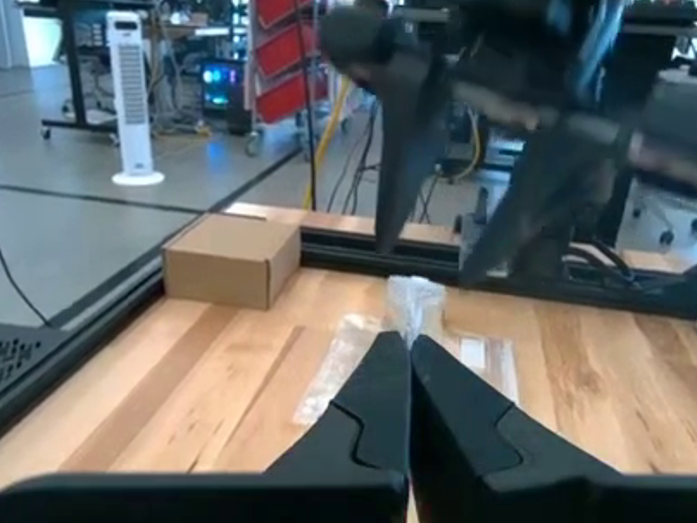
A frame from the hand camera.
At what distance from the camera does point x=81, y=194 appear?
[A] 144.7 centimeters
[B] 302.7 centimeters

B

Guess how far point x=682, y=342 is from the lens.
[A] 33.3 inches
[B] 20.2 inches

B

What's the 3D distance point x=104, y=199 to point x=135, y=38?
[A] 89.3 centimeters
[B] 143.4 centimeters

A

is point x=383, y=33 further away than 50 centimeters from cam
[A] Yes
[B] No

B

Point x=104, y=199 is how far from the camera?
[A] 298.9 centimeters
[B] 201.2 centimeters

A

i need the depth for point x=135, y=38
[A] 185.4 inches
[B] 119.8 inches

B

